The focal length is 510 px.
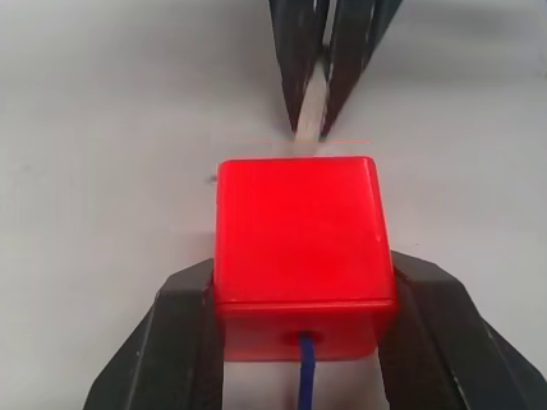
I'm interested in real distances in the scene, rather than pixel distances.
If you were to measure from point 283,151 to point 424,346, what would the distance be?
67 mm

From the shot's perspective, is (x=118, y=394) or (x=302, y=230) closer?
(x=118, y=394)

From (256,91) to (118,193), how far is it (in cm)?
4.5

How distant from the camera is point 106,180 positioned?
4.63 inches

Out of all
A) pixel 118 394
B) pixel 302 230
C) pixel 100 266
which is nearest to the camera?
pixel 118 394

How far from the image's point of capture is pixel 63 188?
0.116m

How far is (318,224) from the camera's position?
0.084m

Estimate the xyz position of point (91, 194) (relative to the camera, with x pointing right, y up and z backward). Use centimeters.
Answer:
(-4.2, 0.2, -11.5)

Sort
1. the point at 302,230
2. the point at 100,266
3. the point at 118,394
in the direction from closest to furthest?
the point at 118,394 < the point at 302,230 < the point at 100,266

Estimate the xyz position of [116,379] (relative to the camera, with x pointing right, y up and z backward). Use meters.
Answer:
(-0.021, -0.023, -0.065)

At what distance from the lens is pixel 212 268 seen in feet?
0.286

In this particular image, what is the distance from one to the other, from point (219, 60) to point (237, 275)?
3.04 inches

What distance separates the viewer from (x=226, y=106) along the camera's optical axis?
5.11 inches

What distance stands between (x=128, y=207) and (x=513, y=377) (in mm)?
84

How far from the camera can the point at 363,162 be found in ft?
0.301

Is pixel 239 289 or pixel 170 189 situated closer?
pixel 239 289

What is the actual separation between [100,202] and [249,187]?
1.73 inches

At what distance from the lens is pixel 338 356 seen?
9.4 cm

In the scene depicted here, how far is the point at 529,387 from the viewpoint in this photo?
62 millimetres

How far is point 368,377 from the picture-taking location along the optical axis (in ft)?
0.311

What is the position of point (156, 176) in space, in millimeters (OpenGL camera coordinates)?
(-28, 7, -118)

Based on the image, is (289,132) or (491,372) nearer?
(491,372)
